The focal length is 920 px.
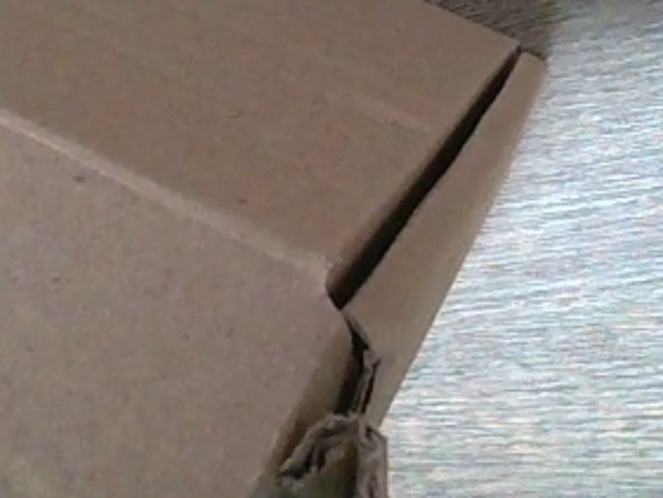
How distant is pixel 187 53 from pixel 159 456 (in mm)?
53

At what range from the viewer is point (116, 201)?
3.47 inches

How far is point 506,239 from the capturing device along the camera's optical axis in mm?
174

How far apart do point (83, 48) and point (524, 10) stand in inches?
3.08

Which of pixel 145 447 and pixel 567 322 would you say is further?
pixel 567 322

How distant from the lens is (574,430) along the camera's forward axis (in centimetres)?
18.8

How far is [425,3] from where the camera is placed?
0.158 meters

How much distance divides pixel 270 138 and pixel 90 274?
0.085 ft

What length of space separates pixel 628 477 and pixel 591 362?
29 millimetres

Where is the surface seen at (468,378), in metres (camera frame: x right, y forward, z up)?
(0.029, 0.192, -0.027)

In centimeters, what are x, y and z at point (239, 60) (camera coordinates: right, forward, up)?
(-1.2, 11.6, 2.4)

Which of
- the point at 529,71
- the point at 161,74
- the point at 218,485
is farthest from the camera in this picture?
the point at 529,71

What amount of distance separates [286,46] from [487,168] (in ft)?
0.104

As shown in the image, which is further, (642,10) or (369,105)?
(642,10)

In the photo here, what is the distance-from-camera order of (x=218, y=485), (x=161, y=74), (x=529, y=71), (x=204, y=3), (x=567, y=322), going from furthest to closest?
(x=567, y=322) > (x=529, y=71) > (x=204, y=3) > (x=161, y=74) > (x=218, y=485)

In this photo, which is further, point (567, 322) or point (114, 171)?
point (567, 322)

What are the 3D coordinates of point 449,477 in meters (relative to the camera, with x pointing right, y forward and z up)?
(0.027, 0.207, -0.051)

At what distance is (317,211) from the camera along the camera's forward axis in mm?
92

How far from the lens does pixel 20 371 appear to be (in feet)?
0.279

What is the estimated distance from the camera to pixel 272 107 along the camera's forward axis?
0.108 meters

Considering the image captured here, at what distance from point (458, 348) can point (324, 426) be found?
0.106 meters

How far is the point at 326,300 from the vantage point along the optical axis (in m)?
0.084

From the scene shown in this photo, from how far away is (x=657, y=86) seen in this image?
0.493 ft
